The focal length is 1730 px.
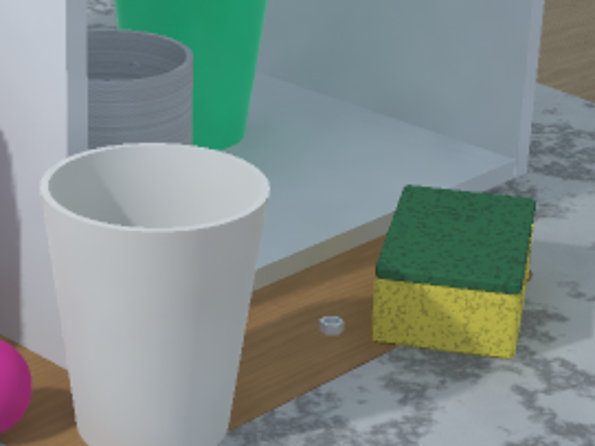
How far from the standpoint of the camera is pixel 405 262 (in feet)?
2.516

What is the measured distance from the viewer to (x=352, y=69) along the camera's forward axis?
1.024 m

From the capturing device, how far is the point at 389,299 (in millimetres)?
766

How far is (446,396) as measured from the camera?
0.738 meters

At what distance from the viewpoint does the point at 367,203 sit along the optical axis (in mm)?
896

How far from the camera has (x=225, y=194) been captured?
0.696 m

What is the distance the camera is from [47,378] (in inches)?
28.92
